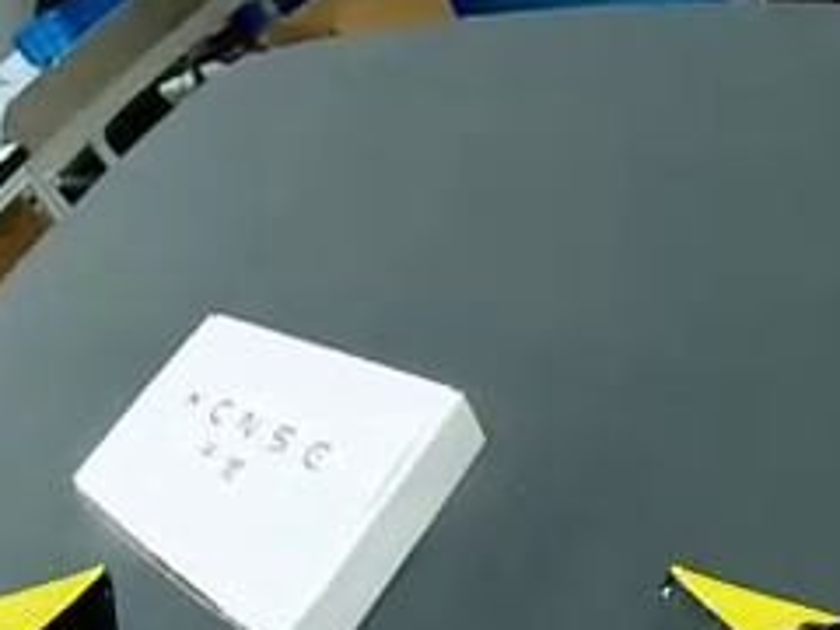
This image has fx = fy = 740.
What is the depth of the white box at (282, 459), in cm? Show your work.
Real span ≈ 13.6 cm
Edge pixels: (190, 588), (356, 358)
Span in the image = sqrt((356 - 190)^2 + (588 - 358)^2) = 284 px
Depth = focal length * real span / span in the image = 740 * 13.6 / 284 = 35.4 cm
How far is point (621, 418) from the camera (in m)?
0.329
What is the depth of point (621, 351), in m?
0.356
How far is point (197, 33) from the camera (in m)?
2.224
